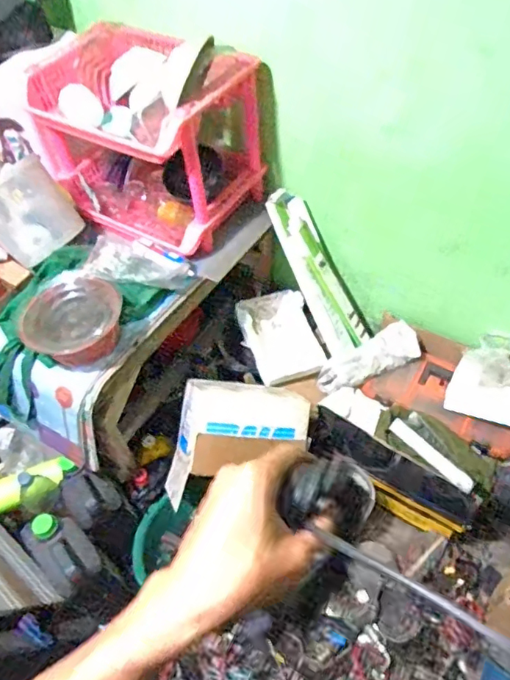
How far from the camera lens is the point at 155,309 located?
1176mm

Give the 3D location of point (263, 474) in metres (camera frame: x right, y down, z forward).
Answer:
(0.005, 0.087, 0.341)

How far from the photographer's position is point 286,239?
132.1 cm

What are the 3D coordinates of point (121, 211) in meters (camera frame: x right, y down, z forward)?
(-0.342, -0.330, 1.361)

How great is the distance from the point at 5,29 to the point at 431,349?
49.35 inches

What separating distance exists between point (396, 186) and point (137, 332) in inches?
27.40

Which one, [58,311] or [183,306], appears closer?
[58,311]

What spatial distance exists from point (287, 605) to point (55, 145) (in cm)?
127.4

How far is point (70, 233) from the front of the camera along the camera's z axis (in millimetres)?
1192

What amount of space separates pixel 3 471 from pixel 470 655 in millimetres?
1254

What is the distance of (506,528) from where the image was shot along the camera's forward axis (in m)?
1.299

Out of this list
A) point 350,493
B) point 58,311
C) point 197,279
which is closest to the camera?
point 58,311

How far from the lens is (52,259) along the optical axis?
1.144m

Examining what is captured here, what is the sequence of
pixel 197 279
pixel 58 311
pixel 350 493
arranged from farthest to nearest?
1. pixel 350 493
2. pixel 197 279
3. pixel 58 311

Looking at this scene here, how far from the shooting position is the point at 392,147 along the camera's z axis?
1.202 m

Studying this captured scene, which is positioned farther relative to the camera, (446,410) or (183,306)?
(446,410)

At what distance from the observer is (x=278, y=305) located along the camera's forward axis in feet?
5.013

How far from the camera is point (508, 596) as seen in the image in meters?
1.162

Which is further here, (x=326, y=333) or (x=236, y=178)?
(x=326, y=333)

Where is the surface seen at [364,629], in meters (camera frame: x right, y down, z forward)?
(0.263, 0.698, 1.279)

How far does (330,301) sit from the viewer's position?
143.1 centimetres

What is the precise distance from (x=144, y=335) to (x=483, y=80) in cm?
83.0

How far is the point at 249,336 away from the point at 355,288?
0.325 metres
